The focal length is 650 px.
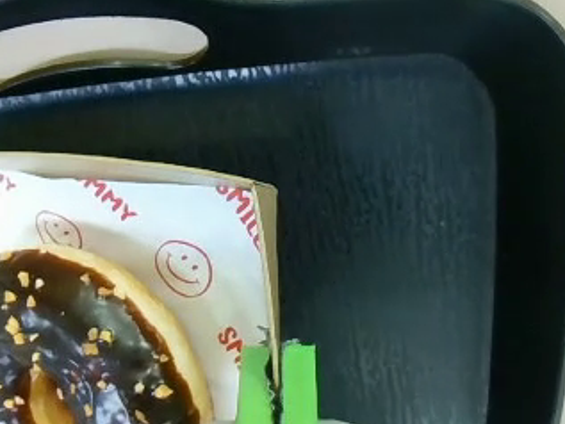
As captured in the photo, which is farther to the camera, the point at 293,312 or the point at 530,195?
the point at 293,312

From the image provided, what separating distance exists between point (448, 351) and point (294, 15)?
0.124 m

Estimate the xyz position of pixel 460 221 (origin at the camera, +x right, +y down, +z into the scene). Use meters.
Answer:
(0.056, 0.003, 0.200)

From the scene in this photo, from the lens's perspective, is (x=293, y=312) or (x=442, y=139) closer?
(x=442, y=139)

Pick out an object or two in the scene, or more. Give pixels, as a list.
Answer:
- box [239, 237]

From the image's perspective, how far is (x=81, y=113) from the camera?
0.638 feet

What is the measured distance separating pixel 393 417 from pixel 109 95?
5.83 inches

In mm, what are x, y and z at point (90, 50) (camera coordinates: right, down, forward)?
(-58, -49, 185)

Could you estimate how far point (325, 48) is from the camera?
180 mm

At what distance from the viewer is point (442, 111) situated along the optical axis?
18.9cm

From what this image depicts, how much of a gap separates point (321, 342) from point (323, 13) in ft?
0.357

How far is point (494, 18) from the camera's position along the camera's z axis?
163 mm

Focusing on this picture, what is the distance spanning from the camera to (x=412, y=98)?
189 millimetres

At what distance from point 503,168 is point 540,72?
0.036 metres

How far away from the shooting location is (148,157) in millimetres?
197

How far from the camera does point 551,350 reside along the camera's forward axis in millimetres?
189

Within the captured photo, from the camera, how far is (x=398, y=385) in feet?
0.721
